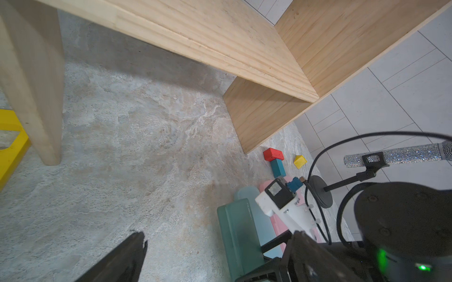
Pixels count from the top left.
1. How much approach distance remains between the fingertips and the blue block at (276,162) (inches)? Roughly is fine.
Around 13 in
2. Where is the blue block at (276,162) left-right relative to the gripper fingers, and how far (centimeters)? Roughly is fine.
17 cm to the right
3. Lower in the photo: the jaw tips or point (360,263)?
Point (360,263)
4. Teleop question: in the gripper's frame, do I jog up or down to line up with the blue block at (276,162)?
Down
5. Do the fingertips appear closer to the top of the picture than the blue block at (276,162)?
No
